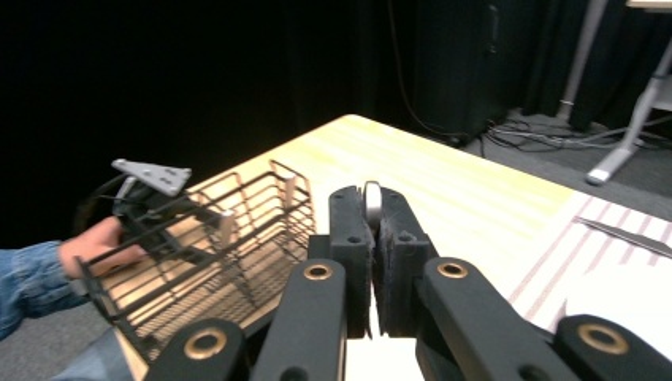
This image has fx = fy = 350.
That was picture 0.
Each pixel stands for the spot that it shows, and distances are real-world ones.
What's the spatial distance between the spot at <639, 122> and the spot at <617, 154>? Around 0.16 meters, point to point.
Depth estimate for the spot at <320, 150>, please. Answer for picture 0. Around 0.69 meters.
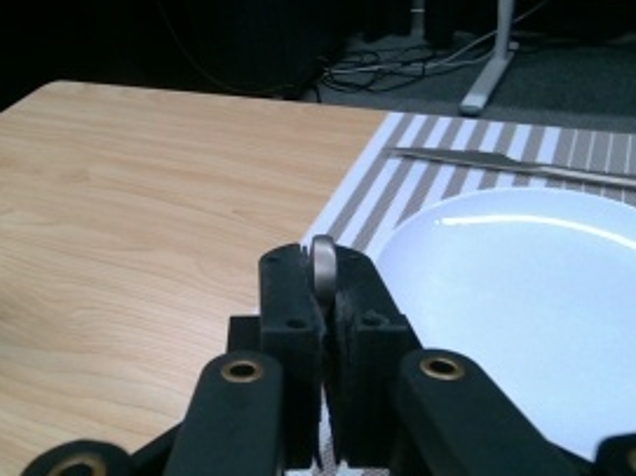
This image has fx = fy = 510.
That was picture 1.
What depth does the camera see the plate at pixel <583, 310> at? 0.31 meters, roughly.
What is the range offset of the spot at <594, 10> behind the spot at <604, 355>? My estimate is 1.59 meters.
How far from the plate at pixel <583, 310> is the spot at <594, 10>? Approximately 1.95 meters.
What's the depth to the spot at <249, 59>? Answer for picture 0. The camera is 1.40 meters from the spot at <249, 59>.
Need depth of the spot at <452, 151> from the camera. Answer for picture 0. Approximately 0.64 meters.
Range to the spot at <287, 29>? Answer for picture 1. The depth is 1.65 meters.
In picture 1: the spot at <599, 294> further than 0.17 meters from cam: yep
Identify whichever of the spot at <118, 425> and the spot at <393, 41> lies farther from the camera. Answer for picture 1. The more distant is the spot at <393, 41>.
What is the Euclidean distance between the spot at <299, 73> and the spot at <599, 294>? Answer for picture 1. Straight line: 1.61 meters.
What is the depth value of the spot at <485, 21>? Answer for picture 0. I'd say 1.46 meters.
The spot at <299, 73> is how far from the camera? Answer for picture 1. The depth is 1.79 meters.
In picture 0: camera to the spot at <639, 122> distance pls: The spot at <639, 122> sits about 1.56 meters away.
